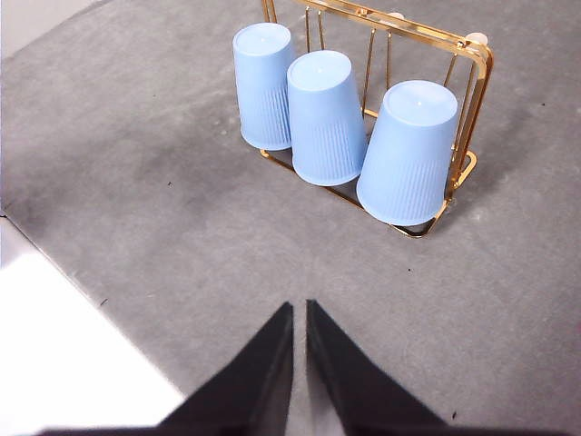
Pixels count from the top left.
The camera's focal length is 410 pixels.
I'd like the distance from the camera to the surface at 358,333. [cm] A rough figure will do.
37 centimeters
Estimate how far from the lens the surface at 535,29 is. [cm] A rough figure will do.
56 centimeters
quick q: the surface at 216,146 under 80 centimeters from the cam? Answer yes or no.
yes
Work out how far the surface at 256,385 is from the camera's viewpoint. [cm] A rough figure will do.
8 centimeters
